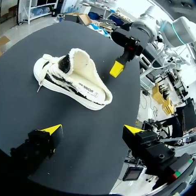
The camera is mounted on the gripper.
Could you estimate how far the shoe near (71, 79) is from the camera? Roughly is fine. approximately 16 cm
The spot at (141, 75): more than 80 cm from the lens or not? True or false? true
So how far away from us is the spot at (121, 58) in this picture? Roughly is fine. approximately 21 cm
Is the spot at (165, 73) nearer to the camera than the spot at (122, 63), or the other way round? the spot at (122, 63)
